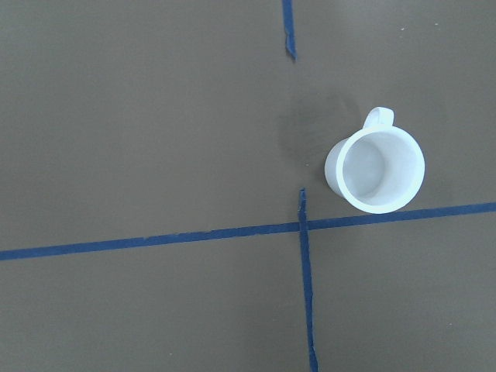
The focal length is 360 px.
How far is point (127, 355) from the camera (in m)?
0.39
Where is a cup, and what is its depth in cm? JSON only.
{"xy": [374, 170], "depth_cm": 37.5}
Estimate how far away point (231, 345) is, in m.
0.39
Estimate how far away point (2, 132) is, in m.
0.37
